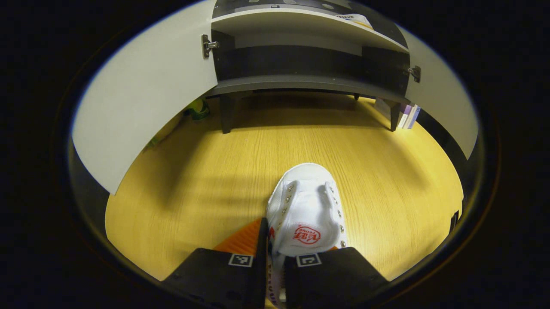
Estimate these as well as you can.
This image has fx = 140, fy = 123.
The camera sees the yellow table seen at 206,171 at a depth of 21.8 cm.
The camera is separated from the spot at 275,190 by 16.2 cm.
Of the spot at 369,204 and the spot at 181,71, nearest the camera position is the spot at 181,71.
Relative to the camera, the spot at 281,227 sits at a depth of 10.5 cm.
